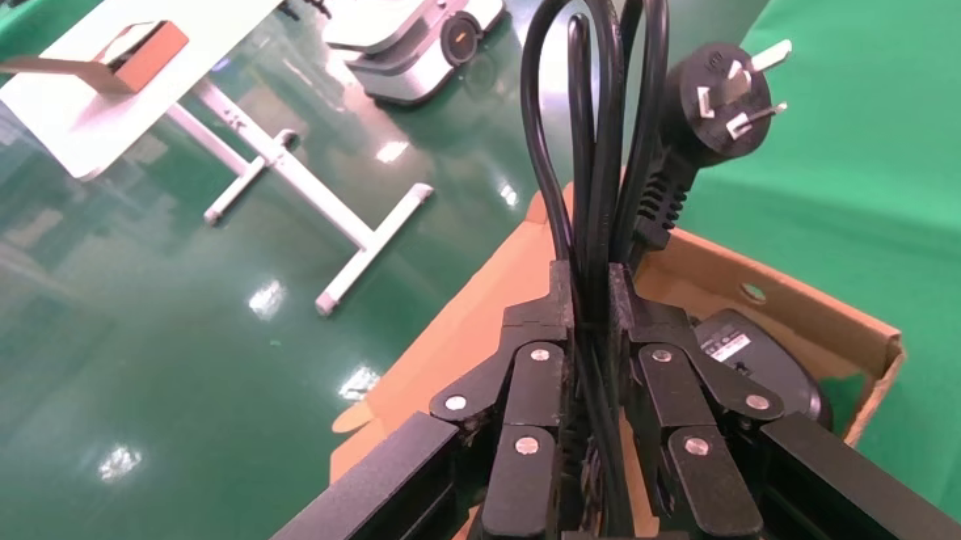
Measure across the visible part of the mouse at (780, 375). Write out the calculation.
Actual size ≈ 7.7 cm
Edge pixels: (707, 320), (823, 408)
Size in the image = √((823 − 707)² + (408 − 320)²) = 146 px
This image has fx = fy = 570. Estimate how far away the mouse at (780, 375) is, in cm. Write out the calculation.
Distance = focal length × actual size ÷ size in the image = 570 × 7.7 ÷ 146 = 30.1 cm
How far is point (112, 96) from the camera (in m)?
1.181
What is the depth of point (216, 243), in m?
2.037
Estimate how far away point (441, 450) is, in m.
0.099
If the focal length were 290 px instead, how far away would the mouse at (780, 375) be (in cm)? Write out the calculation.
Distance = focal length × actual size ÷ size in the image = 290 × 7.7 ÷ 146 = 15.3 cm
